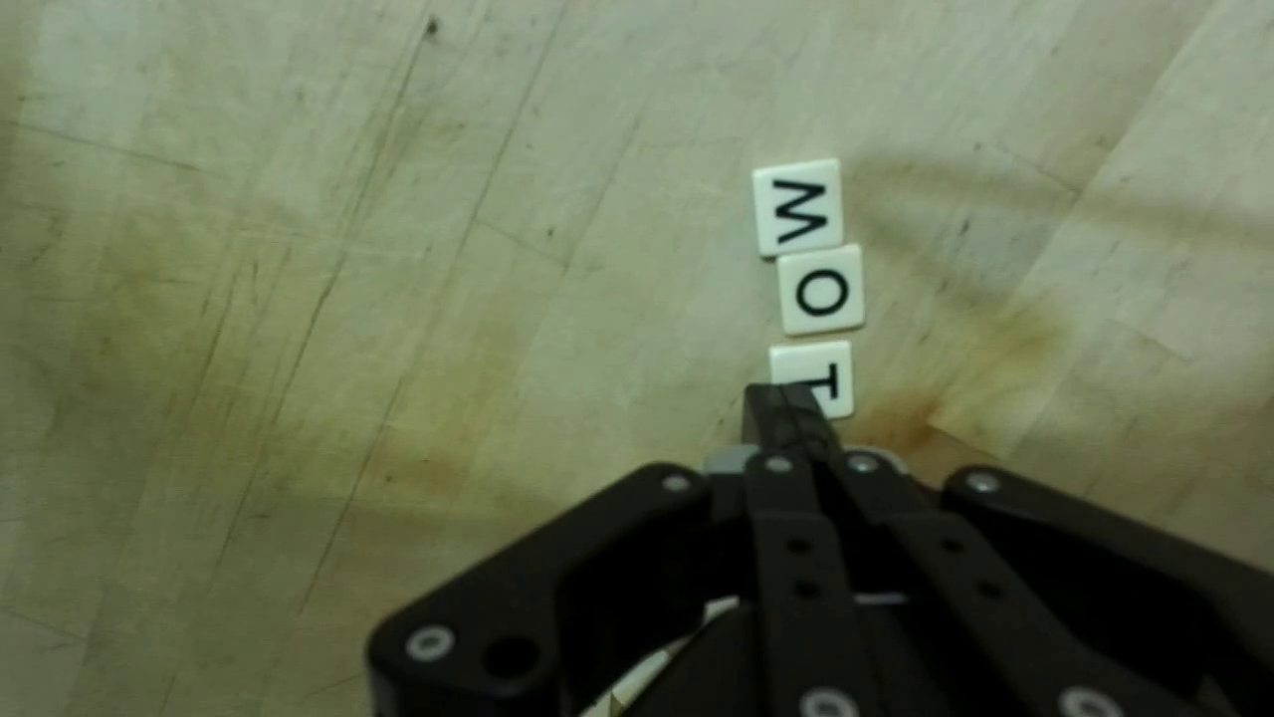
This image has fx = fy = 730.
Compared to 0.9 centimeters, is the M-or-W tile wider? Answer yes or no.
Answer:
Yes.
Estimate how far from the lens the M-or-W tile is. A rough figure will do.
Answer:
Around 16 centimeters.
